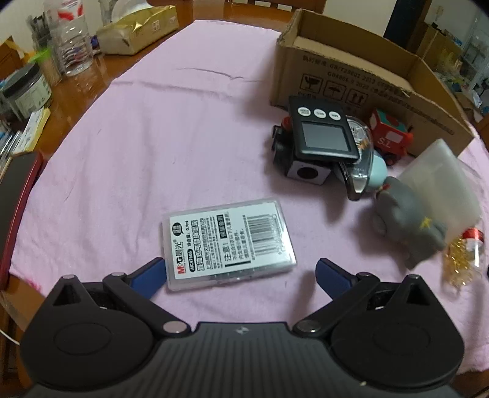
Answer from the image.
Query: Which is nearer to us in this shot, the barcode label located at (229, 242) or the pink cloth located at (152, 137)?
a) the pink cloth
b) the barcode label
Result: b
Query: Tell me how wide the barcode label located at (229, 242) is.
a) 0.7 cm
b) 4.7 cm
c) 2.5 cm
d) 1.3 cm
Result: b
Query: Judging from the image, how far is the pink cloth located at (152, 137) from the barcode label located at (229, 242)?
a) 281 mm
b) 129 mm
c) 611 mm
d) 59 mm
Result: b
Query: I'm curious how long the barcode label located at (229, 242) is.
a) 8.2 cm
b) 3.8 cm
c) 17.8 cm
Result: a
